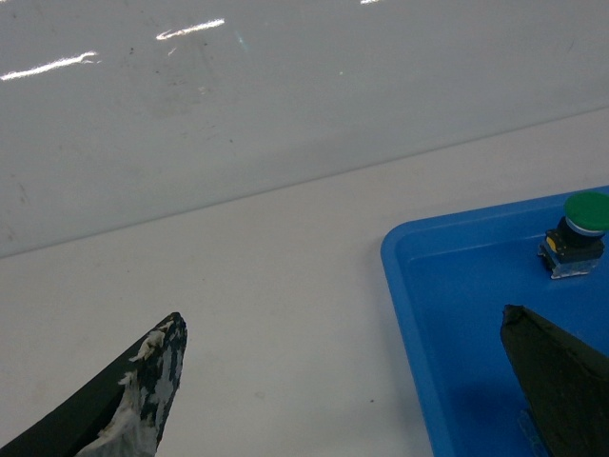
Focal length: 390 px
Question: If this photo were placed immediately to the right of another photo, would the blue tray seen at (455,267) be closer to the join than to this photo's outer edge?
Options: no | yes
Answer: no

Question: Pushing it away from the image centre, which direction does the green button seen at (586,208) go: right or left?
Options: left | right
Answer: right

